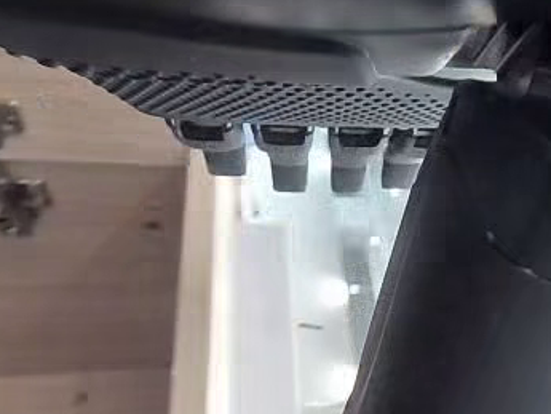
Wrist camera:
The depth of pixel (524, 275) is 1.6 inches.
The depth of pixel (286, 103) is 3.6 inches.
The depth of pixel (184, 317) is 9.1 inches.
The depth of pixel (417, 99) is 3.5 inches.
